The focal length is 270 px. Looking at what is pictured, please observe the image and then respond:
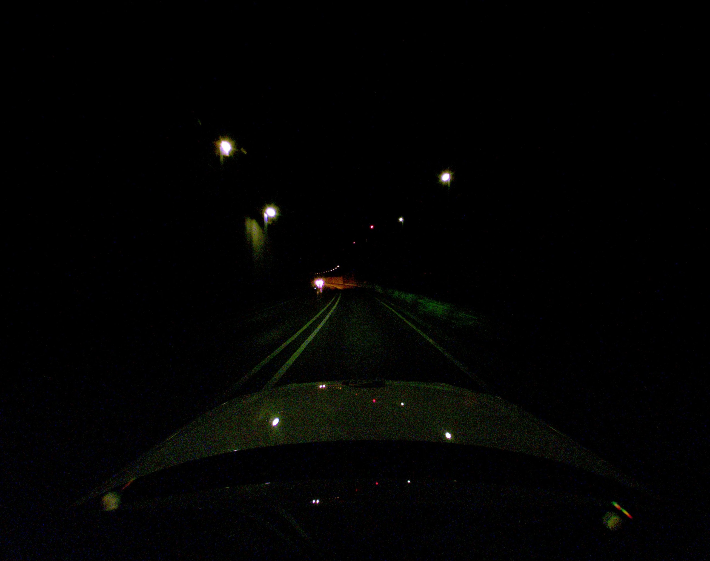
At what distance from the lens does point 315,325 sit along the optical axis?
28.8 feet

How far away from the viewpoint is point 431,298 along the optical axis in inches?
385

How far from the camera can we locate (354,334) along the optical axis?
7330mm

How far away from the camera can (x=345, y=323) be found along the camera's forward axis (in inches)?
362

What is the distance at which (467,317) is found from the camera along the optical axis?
654 centimetres

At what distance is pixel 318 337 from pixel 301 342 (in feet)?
2.17

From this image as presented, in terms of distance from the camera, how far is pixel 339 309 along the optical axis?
13.7m

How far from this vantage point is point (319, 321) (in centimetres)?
962

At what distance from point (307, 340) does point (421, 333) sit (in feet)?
10.2

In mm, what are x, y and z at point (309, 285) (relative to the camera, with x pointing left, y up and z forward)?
(8423, -986, 44530)

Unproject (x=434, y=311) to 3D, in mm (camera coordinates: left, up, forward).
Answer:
(-2564, -1098, 9113)

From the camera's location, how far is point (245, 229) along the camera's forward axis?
17155 millimetres

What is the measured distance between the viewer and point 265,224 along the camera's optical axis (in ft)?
69.6

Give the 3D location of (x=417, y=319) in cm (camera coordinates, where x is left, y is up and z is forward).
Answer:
(-207, -144, 958)
